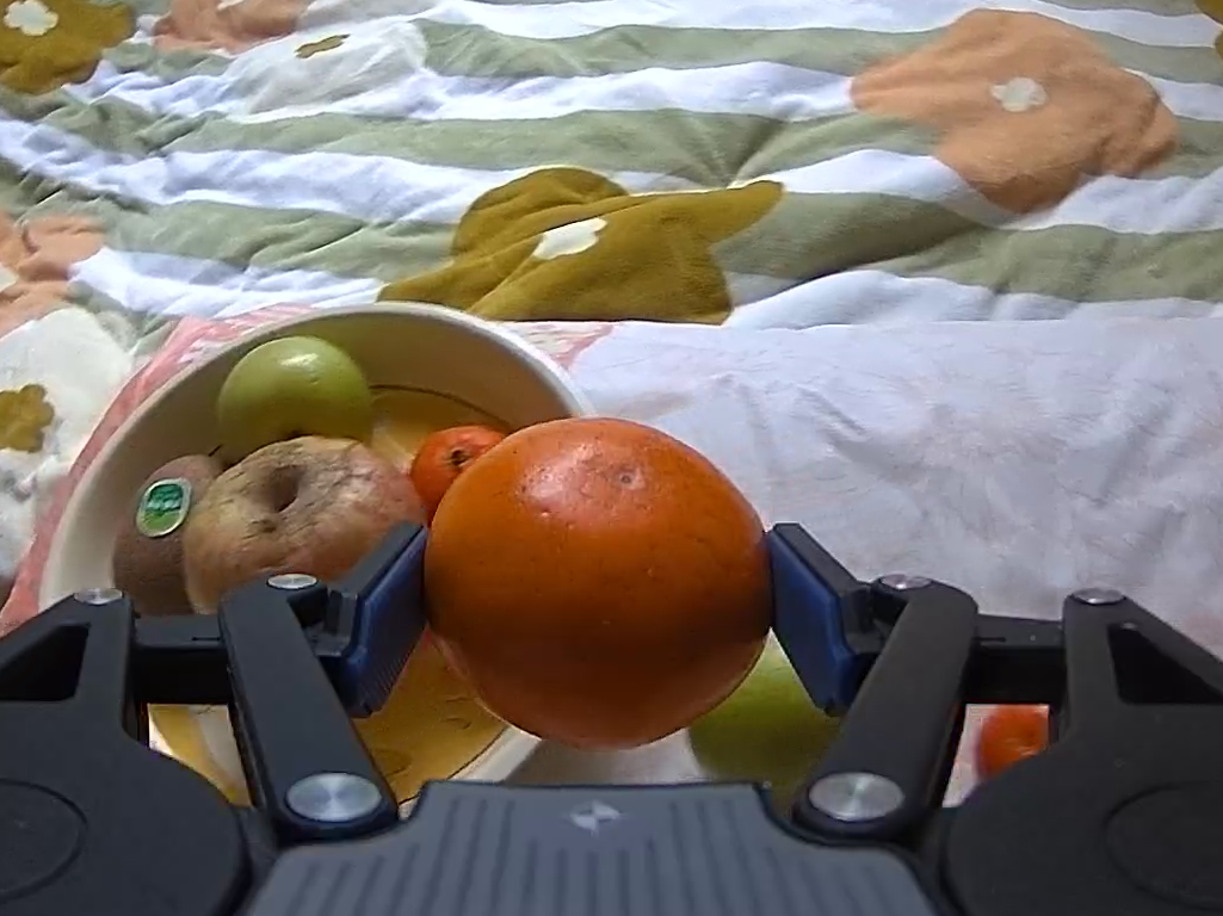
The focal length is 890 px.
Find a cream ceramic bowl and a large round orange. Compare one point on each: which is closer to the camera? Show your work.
Cream ceramic bowl: pixel (462, 342), depth ≈ 30.7 cm
Large round orange: pixel (599, 581), depth ≈ 11.6 cm
Compare the depths: 11.6 < 30.7
Closer: large round orange
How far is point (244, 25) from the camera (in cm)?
102.7
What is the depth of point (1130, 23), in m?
0.752
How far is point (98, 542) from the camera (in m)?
0.280
